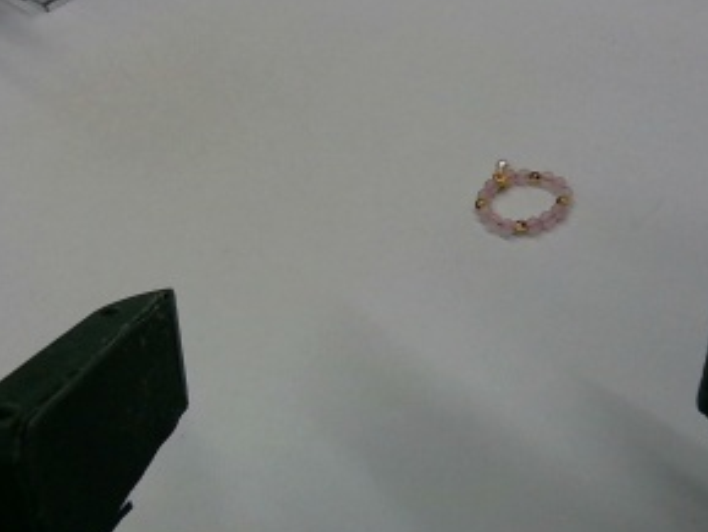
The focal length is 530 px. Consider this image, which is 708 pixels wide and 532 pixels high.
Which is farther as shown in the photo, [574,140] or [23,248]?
[23,248]

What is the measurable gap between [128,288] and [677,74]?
20.0 cm

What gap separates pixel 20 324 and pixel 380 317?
0.386 feet

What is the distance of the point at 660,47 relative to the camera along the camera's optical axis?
0.627ft

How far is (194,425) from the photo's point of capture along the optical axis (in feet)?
0.46

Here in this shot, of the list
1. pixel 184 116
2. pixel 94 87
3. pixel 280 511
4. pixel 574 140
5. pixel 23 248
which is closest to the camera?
pixel 280 511

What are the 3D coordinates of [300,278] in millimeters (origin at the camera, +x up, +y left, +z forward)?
(-4, 16, 162)

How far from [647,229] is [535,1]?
0.453ft

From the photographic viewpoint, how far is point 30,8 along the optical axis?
1.172 ft

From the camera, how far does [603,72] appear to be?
190 mm

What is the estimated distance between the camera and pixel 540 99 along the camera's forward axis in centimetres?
18.8

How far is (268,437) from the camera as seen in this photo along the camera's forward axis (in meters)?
0.13

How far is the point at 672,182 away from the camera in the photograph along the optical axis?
151 millimetres

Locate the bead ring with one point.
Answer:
(523,202)

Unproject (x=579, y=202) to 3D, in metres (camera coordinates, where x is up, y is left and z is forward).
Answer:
(0.019, -0.067, 0.154)

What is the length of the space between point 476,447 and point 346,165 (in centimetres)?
10.8

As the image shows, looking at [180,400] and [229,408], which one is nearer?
[180,400]

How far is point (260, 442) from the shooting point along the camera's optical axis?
0.13m
